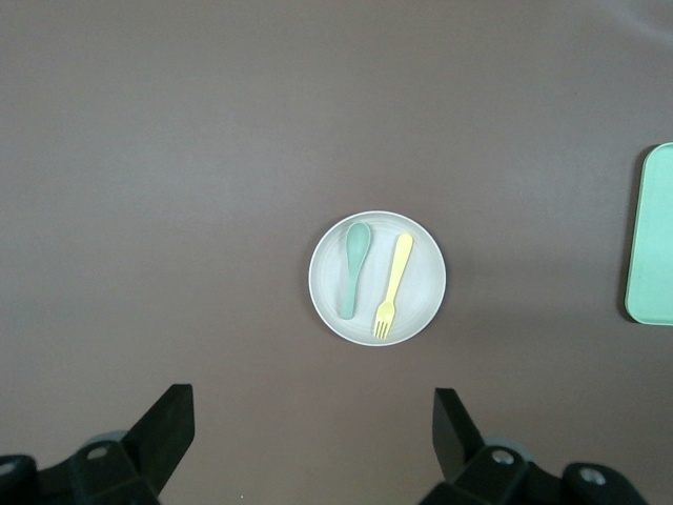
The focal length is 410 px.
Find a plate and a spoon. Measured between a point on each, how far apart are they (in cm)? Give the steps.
Plate: pixel (419, 299), depth ≈ 61.2 cm
Spoon: pixel (359, 237), depth ≈ 59.9 cm
Difference in the image plane ≈ 12.9 cm
Depth difference = 61.2 - 59.9 = 1.3 cm
Straight-line distance = √(difference in the image plane² + depth difference²) = √(12.9² + 1.3²) = 13.0 cm
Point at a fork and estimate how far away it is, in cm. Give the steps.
Location: (405, 241)
Opposite edges: (379, 337), (406, 233)
Size in the image = √((406 - 379)² + (337 - 233)²) = 107 px
Actual size ≈ 16.1 cm
Distance = focal length · actual size / size in the image = 410 · 16.1 / 107 = 61.7 cm
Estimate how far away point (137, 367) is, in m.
0.640
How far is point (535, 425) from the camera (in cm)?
63.3
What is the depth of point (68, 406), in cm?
64.9
